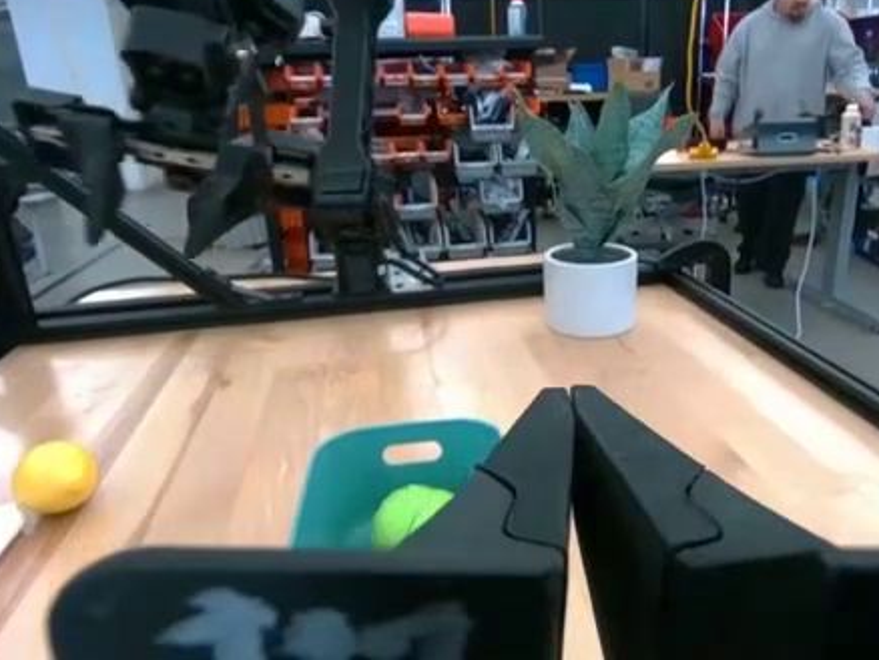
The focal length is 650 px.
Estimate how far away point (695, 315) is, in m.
0.680
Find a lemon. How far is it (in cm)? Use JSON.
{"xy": [55, 476], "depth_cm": 38.2}
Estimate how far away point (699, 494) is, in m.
0.067
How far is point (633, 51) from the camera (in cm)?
374.9
